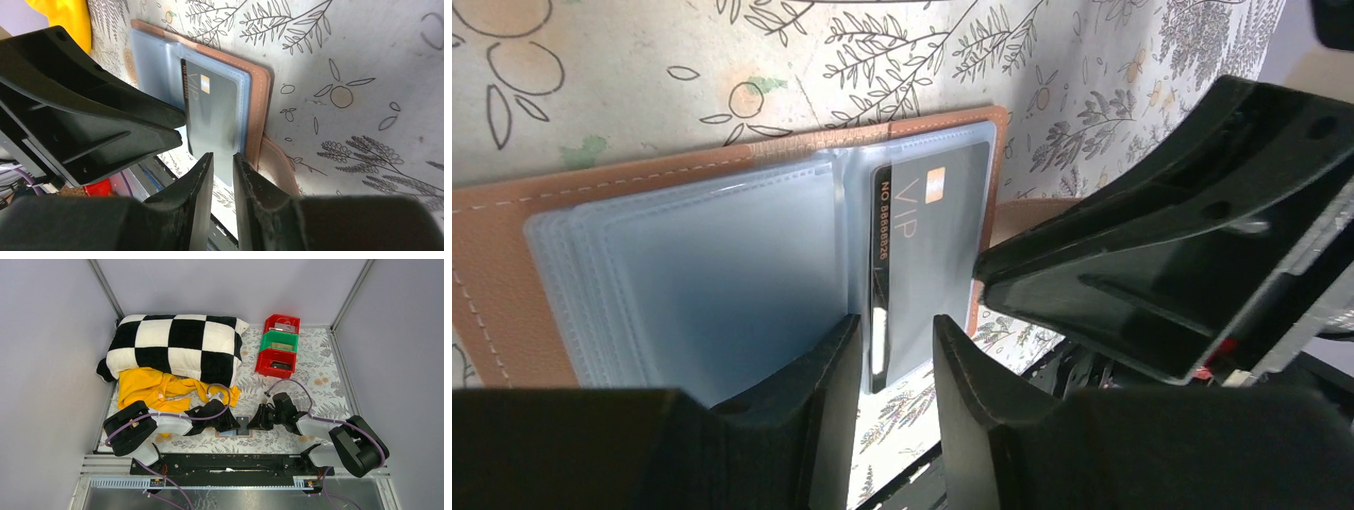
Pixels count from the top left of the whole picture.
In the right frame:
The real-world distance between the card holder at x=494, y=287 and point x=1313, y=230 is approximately 0.20 m.
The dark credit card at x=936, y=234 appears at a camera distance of 0.16 m.
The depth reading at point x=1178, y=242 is 0.15 m.
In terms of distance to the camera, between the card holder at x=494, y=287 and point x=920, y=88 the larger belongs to point x=920, y=88.
